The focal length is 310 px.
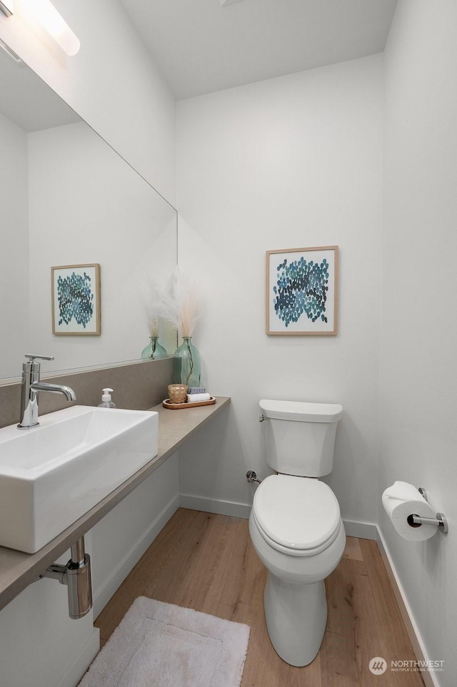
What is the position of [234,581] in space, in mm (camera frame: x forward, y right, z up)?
(1424, 28, -1089)

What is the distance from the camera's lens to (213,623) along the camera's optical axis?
3.96 ft

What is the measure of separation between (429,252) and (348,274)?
0.67m

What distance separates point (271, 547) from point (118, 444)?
68cm

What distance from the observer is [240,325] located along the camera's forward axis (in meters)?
1.86

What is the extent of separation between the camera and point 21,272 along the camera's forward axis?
102cm

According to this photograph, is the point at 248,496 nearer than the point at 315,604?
No

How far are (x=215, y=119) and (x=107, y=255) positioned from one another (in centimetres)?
117

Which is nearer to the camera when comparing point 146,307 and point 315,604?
point 315,604

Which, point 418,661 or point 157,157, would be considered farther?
point 157,157

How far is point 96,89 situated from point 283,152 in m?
0.99

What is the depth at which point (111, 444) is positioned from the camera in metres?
0.79

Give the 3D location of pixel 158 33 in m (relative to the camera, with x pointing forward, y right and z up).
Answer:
(1.56, -0.35, 1.55)

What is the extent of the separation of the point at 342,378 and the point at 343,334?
0.79 ft

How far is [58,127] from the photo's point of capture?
112 cm

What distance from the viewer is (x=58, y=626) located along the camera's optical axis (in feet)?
3.11

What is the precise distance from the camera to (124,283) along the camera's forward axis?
152 cm

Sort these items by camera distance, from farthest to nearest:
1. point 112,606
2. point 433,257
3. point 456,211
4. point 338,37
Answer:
point 338,37, point 112,606, point 433,257, point 456,211

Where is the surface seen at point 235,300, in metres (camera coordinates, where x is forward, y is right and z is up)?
(1.86, 0.04, 0.26)

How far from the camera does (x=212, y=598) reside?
52.3 inches

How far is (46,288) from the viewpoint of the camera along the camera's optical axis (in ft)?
3.63

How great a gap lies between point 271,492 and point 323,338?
85 centimetres

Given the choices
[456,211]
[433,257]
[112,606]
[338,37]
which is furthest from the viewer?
[338,37]
